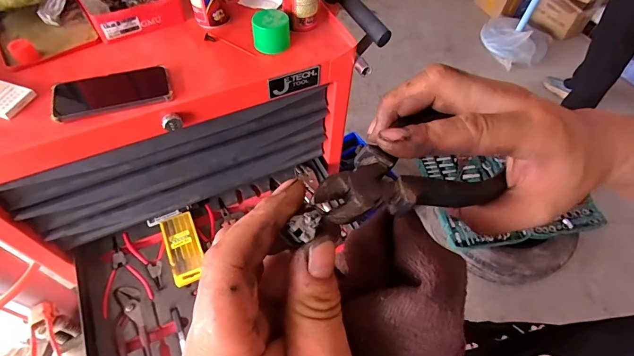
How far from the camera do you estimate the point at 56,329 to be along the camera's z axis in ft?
3.577

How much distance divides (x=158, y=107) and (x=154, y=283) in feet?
1.263

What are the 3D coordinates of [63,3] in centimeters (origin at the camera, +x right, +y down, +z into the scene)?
(-46.3, -31.9, 65.6)

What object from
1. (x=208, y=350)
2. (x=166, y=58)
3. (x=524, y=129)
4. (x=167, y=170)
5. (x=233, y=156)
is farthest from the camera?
(x=233, y=156)

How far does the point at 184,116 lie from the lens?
58.7cm

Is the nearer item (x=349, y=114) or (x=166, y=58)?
(x=166, y=58)

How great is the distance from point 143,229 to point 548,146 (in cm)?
80.6

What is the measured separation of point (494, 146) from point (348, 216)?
3.55 inches

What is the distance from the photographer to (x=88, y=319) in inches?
27.69

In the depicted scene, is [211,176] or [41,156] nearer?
[41,156]

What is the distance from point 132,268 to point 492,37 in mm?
2514

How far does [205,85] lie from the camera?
0.587 metres

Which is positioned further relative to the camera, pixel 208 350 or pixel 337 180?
pixel 337 180

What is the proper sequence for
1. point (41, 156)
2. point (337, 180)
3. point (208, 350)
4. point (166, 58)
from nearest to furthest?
point (208, 350) → point (337, 180) → point (41, 156) → point (166, 58)

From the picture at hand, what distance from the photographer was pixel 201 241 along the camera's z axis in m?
0.789

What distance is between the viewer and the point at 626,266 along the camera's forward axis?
159.4cm

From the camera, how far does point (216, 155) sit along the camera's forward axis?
70.3 centimetres

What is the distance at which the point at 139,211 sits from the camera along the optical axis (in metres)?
0.720

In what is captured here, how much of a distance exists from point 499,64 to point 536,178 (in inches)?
97.38

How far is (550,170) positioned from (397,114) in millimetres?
90

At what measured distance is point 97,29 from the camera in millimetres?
615

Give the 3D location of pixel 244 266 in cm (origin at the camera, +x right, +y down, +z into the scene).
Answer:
(-2.7, 3.4, 13.7)

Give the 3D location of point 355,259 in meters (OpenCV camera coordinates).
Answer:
(0.020, 0.043, 0.191)
